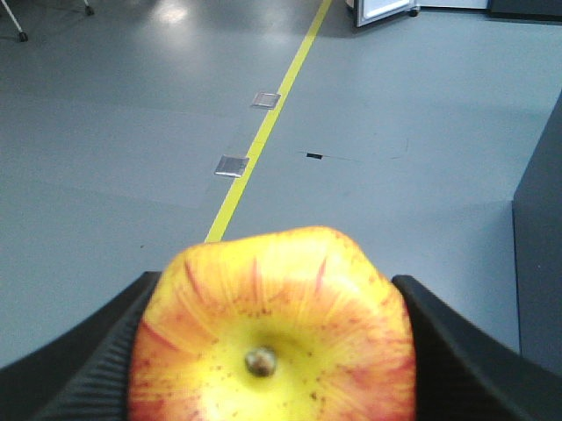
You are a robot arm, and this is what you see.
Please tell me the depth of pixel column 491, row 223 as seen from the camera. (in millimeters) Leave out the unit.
1447
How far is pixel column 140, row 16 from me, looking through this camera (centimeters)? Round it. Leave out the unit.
277
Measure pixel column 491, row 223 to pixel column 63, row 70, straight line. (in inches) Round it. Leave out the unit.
89
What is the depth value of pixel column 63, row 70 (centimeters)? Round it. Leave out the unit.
240
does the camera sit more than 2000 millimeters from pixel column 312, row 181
No
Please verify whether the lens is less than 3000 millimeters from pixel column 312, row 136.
Yes
